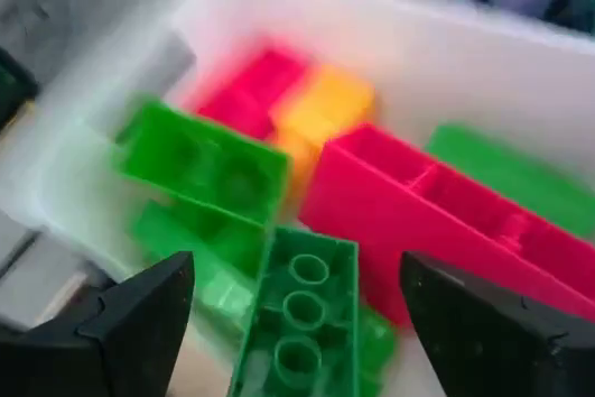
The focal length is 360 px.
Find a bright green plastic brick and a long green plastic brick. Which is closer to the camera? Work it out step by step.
Bright green plastic brick: at (216, 169), depth ~ 14.8 cm
Long green plastic brick: at (298, 363), depth ~ 9.6 cm
Comparison: 9.6 < 14.8
Answer: long green plastic brick
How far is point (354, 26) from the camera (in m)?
0.145
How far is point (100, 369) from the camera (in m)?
0.057
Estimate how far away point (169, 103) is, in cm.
18.9
